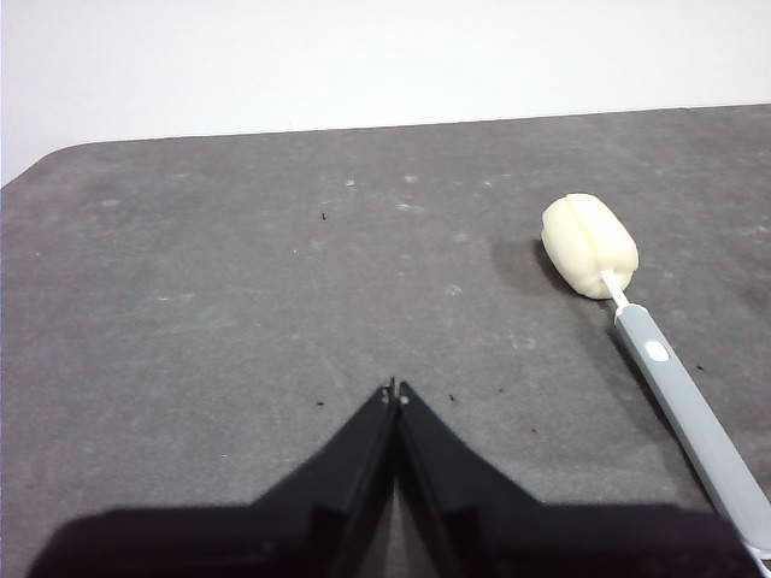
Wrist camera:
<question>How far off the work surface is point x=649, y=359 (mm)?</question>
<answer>around 18 millimeters</answer>
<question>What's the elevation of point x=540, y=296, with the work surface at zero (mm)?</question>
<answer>around 0 millimeters</answer>
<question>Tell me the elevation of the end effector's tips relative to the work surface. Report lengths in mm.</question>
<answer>around 121 millimeters</answer>
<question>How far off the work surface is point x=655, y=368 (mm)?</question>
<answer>around 18 millimeters</answer>
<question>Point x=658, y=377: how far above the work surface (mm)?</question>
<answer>around 17 millimeters</answer>
